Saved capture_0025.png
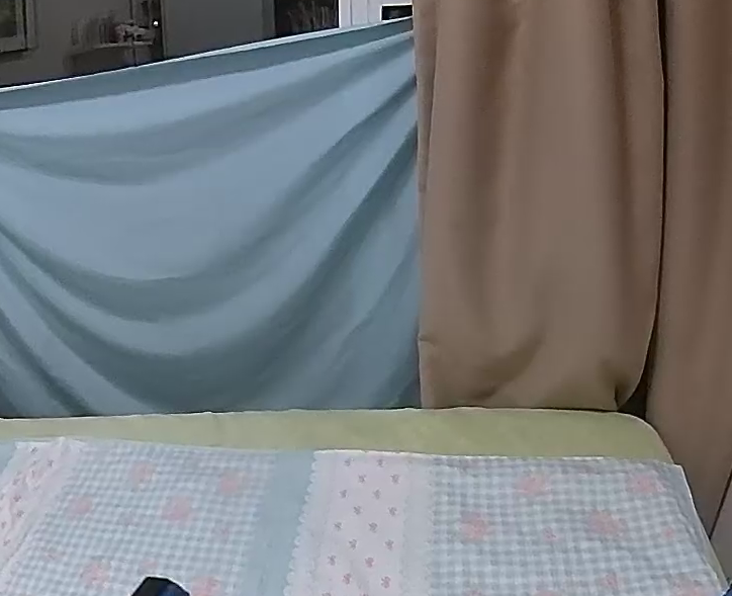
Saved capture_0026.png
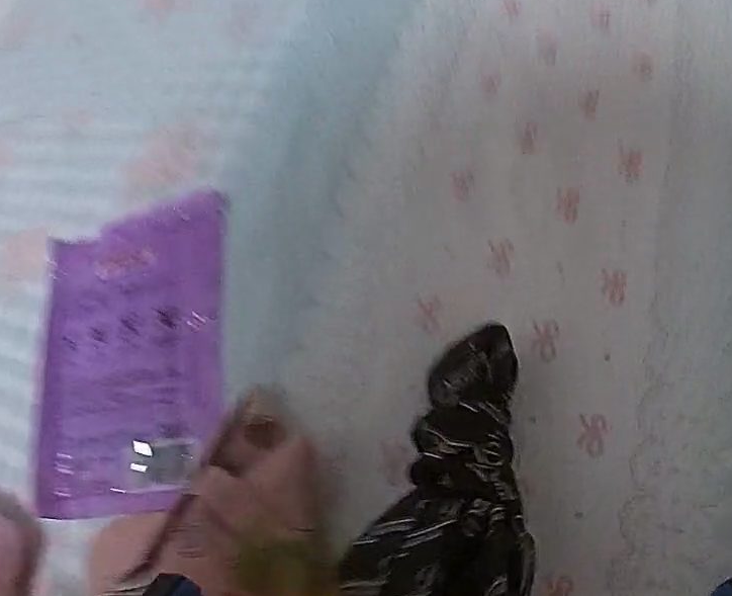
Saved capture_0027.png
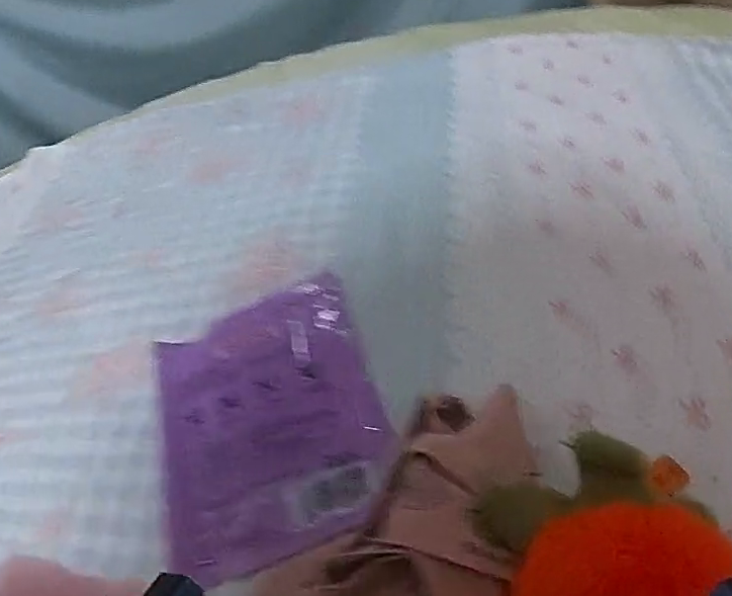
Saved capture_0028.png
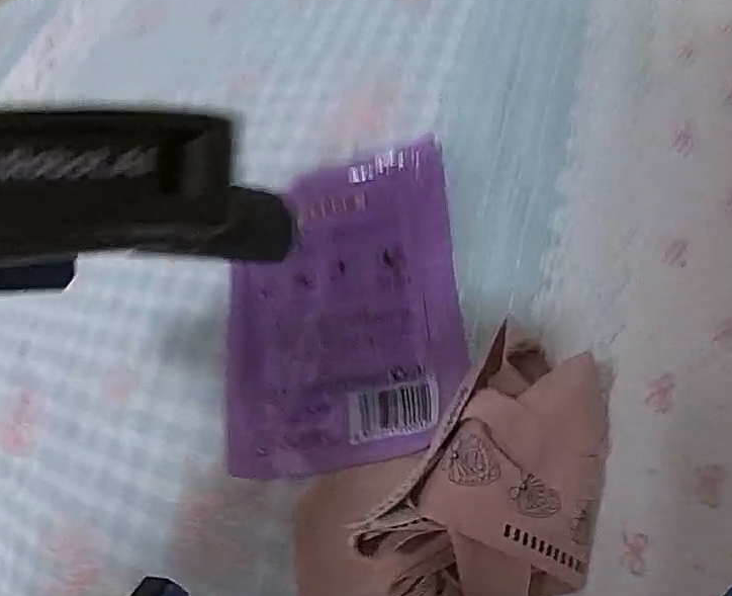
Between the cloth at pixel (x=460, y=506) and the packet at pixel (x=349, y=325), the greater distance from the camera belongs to the packet.
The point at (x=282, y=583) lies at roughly 0.206 m from the camera.
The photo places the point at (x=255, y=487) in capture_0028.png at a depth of 0.228 m.
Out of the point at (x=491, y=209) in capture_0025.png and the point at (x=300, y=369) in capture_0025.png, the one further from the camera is the point at (x=300, y=369) in capture_0025.png.
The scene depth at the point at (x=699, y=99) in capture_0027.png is 0.354 m.
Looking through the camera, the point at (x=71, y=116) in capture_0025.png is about 0.980 m away.
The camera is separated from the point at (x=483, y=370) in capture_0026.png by 0.180 m.
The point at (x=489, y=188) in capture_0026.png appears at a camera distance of 0.224 m.
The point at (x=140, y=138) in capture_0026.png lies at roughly 0.288 m from the camera.
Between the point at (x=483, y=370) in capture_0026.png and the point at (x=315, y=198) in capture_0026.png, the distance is 0.103 m.
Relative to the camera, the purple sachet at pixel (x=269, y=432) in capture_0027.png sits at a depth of 0.243 m.
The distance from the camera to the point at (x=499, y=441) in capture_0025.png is 0.847 m.
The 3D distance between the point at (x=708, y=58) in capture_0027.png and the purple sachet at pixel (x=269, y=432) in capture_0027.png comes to 0.410 m.
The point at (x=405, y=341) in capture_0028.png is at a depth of 0.233 m.
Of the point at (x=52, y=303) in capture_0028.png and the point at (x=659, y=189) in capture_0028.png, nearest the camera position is the point at (x=659, y=189) in capture_0028.png.
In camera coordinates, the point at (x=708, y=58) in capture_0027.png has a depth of 0.396 m.
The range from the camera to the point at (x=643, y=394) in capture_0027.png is 0.208 m.
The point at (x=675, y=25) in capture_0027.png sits 0.460 m from the camera.
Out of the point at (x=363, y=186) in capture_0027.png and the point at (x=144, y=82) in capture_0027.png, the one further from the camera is the point at (x=144, y=82) in capture_0027.png.
